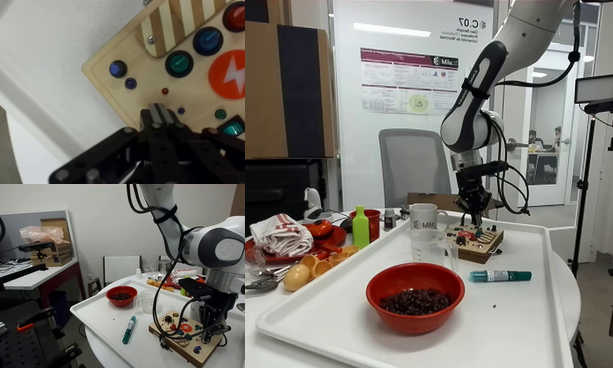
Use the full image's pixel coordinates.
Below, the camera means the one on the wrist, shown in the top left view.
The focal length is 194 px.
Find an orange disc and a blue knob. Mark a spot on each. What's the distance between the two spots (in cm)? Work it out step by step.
Orange disc: at (235, 74), depth ≈ 14.8 cm
Blue knob: at (208, 41), depth ≈ 14.6 cm
Difference across the image ≈ 3.3 cm
Depth difference = 14.8 - 14.6 = 0.2 cm
Total distance = √(difference across the image² + depth difference²) = √(3.3² + 0.2²) = 3.3 cm
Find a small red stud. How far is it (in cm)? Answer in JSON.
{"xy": [165, 91], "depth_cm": 16.0}
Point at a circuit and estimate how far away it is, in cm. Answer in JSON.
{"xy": [200, 82], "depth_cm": 15.4}
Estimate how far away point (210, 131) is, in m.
0.122
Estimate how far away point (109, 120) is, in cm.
21.2
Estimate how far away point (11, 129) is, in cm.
24.2
